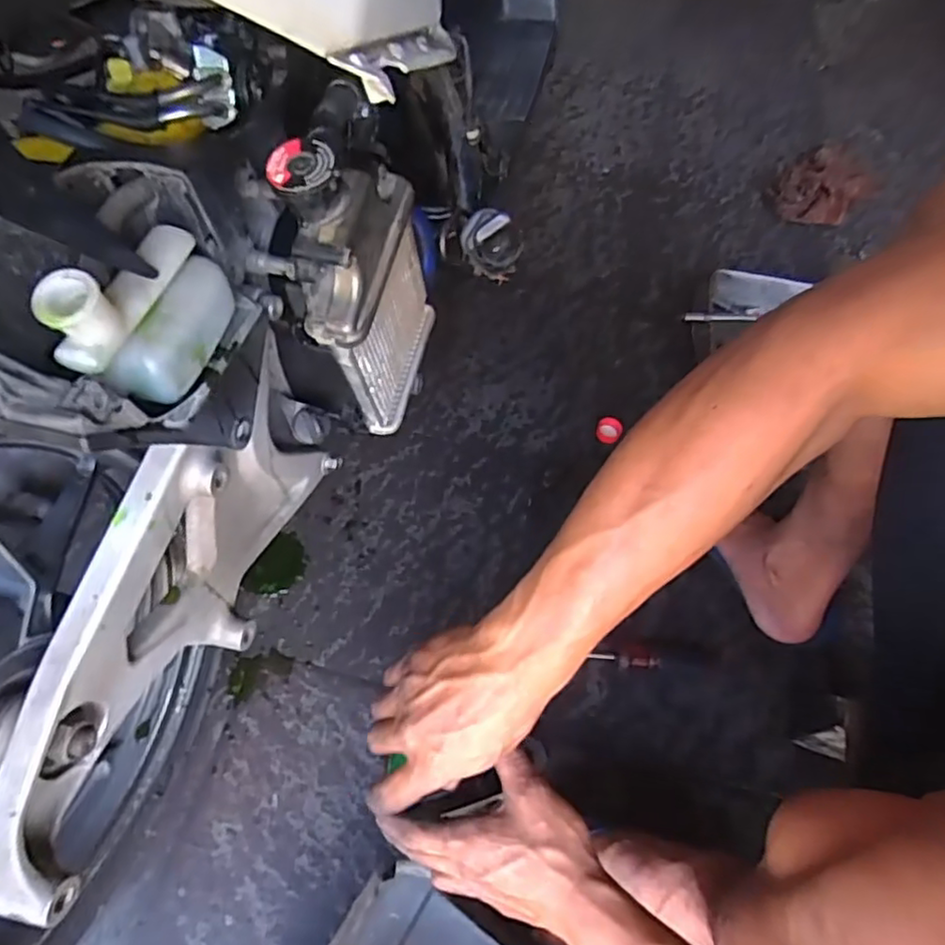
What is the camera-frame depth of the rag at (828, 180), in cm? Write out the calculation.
Edge pixels: (784, 221), (854, 155)
True size across the view ≈ 16.1 cm
Size in pixels = √((854 - 784)² + (221 - 155)²) = 96 px
Focal length ≈ 640 px
Distance from the camera = focal length × true size / size in pixels = 640 × 16.1 / 96 = 107.3 cm
